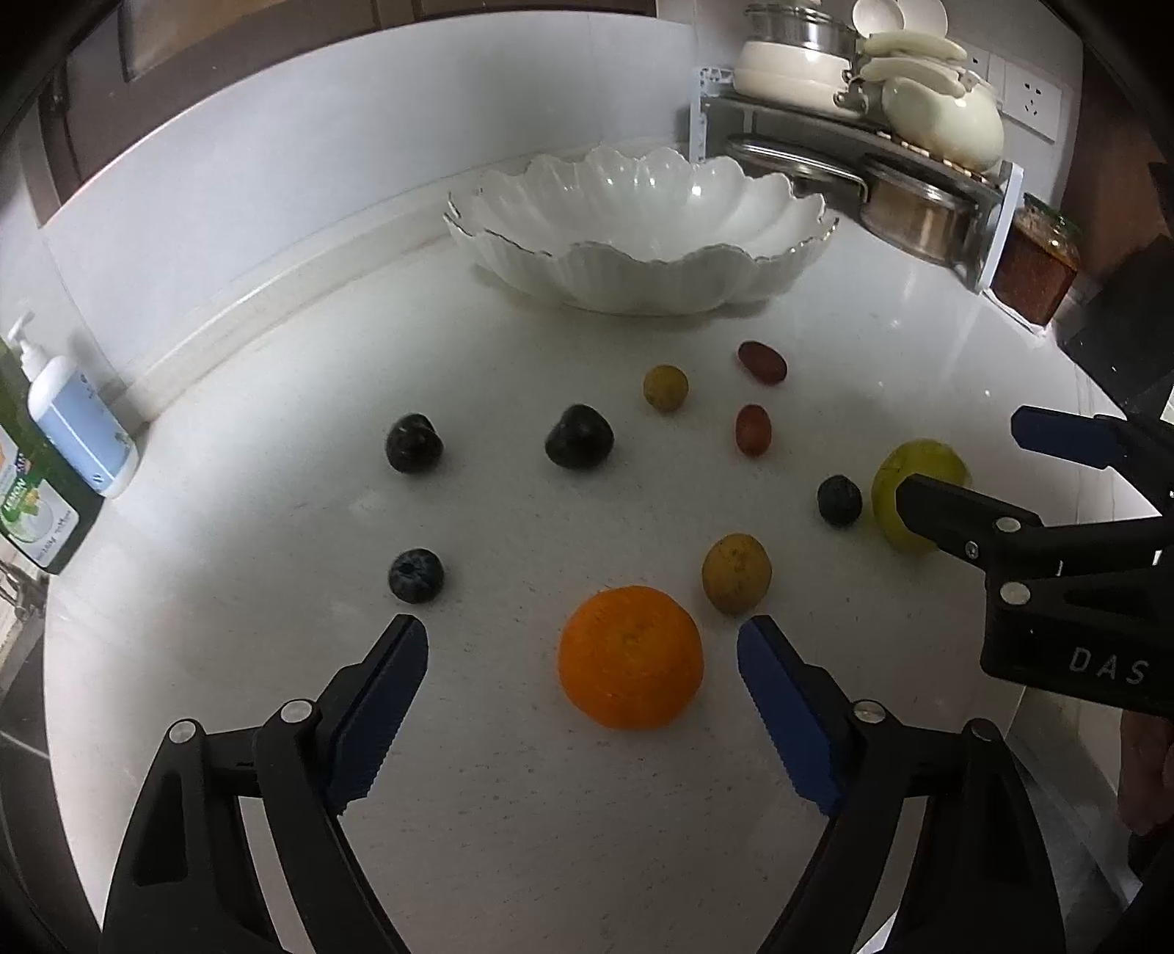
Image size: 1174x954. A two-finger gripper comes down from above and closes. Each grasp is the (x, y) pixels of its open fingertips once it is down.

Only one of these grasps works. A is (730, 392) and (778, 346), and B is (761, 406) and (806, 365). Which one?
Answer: A

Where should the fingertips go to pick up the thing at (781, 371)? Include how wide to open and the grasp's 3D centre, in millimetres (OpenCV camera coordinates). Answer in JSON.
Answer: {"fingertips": [[714, 338], [811, 404]], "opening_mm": 71, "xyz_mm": [99, -72, 230]}

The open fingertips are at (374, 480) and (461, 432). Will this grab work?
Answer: Yes

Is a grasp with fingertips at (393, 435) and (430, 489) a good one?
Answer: Yes

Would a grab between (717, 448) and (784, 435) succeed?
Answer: Yes

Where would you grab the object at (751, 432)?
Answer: [[708, 437], [788, 438]]

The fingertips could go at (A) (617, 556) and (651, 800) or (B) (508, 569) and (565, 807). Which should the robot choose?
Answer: A

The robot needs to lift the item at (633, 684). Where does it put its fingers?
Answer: [[531, 659], [728, 677]]

